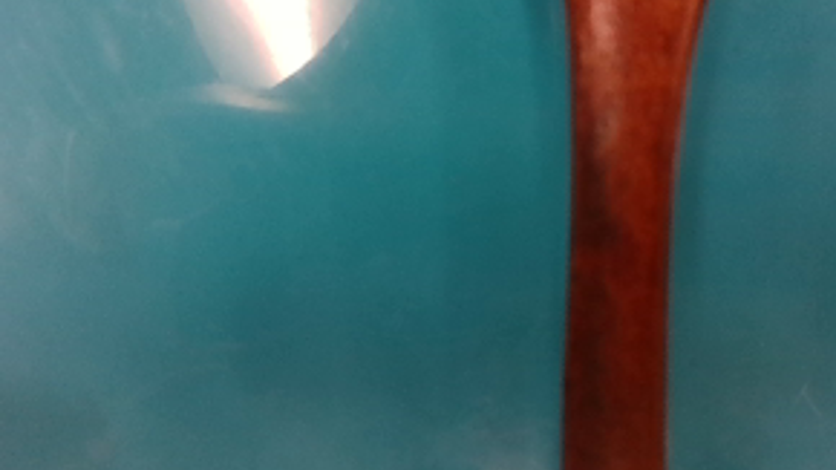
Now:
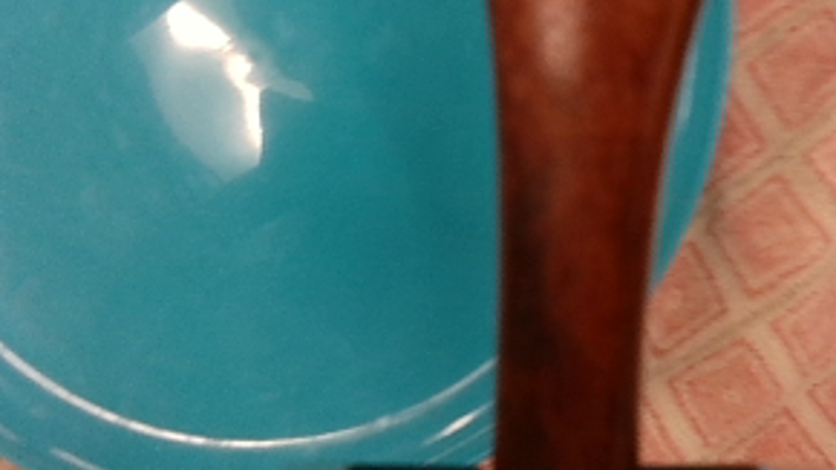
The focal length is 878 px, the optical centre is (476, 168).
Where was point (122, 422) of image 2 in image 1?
out of view
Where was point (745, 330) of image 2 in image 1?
out of view
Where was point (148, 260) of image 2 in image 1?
[132, 284]
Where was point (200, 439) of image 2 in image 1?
out of view
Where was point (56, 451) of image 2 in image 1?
out of view
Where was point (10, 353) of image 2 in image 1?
out of view
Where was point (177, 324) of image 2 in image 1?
[169, 410]
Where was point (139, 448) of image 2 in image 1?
out of view
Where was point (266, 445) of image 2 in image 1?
out of view
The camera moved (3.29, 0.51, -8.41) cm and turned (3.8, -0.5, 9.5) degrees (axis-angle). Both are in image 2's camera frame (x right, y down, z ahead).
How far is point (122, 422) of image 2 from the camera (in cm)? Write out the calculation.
In image 1: out of view, so can't triangulate
Depth by eye ≈ 17.5 cm
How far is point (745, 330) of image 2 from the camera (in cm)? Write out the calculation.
In image 1: out of view, so can't triangulate
Depth by eye ≈ 16.7 cm
